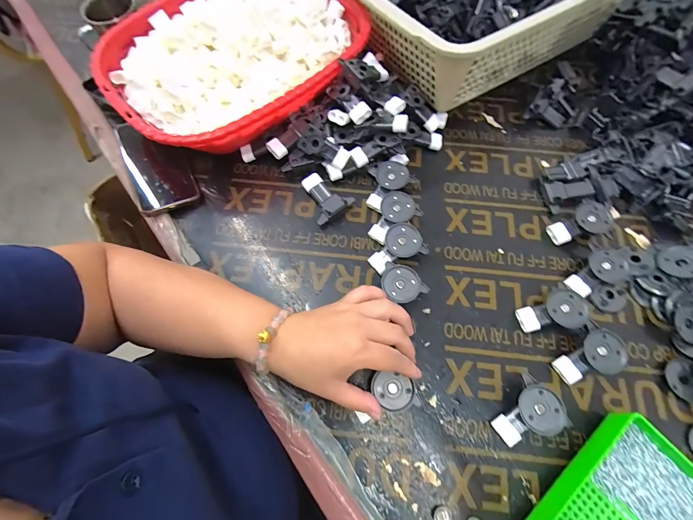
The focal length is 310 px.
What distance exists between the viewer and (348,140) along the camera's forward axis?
16.71 inches

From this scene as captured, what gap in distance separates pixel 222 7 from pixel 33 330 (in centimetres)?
47.9

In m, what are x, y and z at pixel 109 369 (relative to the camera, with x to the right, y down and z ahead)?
(-0.186, 0.086, 0.246)

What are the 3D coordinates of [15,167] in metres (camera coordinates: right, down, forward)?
(-1.363, -0.379, 1.286)

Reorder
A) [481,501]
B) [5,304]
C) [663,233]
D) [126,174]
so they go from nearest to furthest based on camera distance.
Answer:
[5,304] < [481,501] < [663,233] < [126,174]

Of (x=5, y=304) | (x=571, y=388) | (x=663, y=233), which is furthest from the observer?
(x=663, y=233)

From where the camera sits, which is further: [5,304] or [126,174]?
[126,174]

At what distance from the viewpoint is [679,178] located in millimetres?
409

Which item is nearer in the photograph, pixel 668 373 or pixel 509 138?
pixel 668 373

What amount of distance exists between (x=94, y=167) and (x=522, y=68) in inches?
59.09

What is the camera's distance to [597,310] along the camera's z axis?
0.371 m

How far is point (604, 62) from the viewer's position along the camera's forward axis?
530 millimetres

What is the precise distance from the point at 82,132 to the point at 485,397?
1.583 metres

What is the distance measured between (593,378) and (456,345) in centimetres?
14.7

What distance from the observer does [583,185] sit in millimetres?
418

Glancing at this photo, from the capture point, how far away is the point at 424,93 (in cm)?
45.0

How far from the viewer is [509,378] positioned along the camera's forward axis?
0.344 metres

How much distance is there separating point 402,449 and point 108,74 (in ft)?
1.884

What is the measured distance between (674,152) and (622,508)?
1.438 ft

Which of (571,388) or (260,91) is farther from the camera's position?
(260,91)

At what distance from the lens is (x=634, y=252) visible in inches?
15.20

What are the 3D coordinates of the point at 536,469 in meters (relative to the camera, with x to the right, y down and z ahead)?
(0.189, 0.208, 0.310)

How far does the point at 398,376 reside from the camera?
1.051 feet
